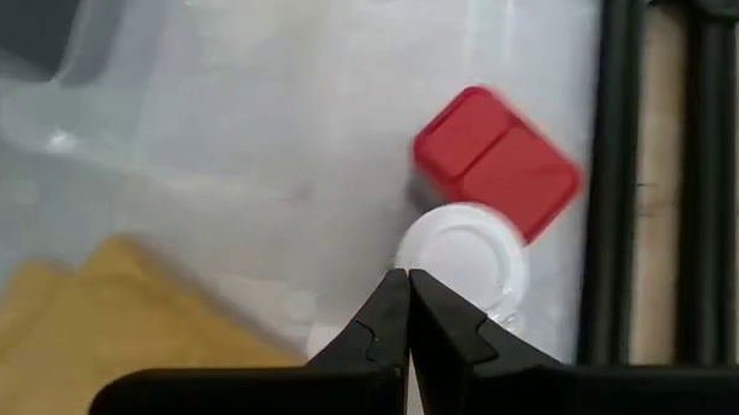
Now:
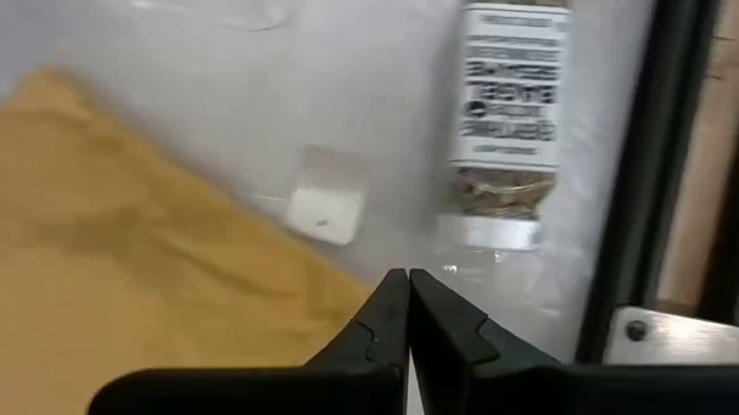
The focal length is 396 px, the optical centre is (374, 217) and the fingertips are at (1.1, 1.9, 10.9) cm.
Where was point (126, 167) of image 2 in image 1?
[174, 317]
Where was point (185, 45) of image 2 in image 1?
[225, 215]
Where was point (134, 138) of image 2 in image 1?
[183, 294]
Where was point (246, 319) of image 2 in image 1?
out of view
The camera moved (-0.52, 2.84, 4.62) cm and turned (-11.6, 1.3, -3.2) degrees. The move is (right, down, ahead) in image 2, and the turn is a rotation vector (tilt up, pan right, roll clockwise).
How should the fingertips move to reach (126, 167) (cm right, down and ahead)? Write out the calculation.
Same point in image 1: (174, 317)
Lens distortion: small
Without the rotation = (174, 317) rotated by (11.6, -1.3, 3.2) degrees = (165, 224)
Parallax in y = 224 - 167 = 57 px
Pixels from centre = 224 - 217 = 7 px
Depth = (focal length · move down - pixels from centre · move ahead) / parallax = (396 · 2.84 - 7 · 4.62) / 57 = (1124.64 - 32.34) / 57 = 1092.3 / 57 = 19.2 cm
Right of the camera ≈ -12.3 cm
Down from the camera ≈ -2.5 cm
From the fingertips = (right, down, depth) - fingertips = (-12.3, -2.5, 19.2) - (1.1, 1.9, 10.9) = (-13.4, -4.4, 8.3) cm
Between the fingers? no
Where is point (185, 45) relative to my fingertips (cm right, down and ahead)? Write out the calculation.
Same point in image 1: (225, 215)
Lens distortion: small
Without the rotation = (225, 215) rotated by (11.6, -1.3, 3.2) degrees = (214, 124)
Parallax in y = 124 - 45 = 79 px
Pixels from centre = 124 - 217 = -93 px
Depth = (focal length · move down - pixels from centre · move ahead) / parallax = (396 · 2.84 - (-93) · 4.62) / 79 = (1124.64 - (-429.66)) / 79 = 1554.3 / 79 = 19.7 cm
Right of the camera ≈ -9.5 cm
Down from the camera ≈ -8.6 cm
From the fingertips = (right, down, depth) - fingertips = (-9.5, -8.6, 19.7) - (1.1, 1.9, 10.9) = (-10.6, -10.5, 8.8) cm
Between the fingers? no
